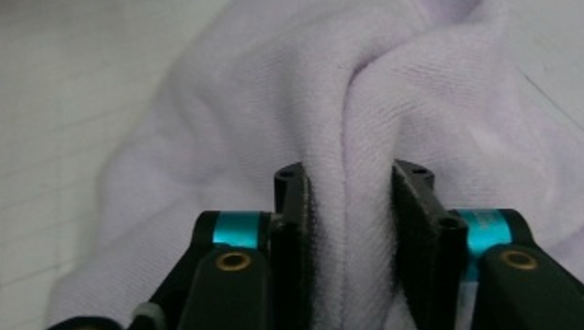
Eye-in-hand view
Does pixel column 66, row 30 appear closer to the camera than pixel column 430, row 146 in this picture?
No.
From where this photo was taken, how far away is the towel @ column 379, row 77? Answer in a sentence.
It's roughly 4.7 in from the lens.
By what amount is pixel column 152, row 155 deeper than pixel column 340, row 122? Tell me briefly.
2.2 in behind.
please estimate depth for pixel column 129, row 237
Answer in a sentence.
Pixel column 129, row 237 sits about 5.1 in away.
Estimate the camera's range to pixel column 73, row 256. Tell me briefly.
Close to 6.4 in.
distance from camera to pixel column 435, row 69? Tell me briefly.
Depth: 4.9 in.
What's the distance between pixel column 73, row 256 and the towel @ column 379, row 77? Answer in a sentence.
They're about 5.3 in apart.
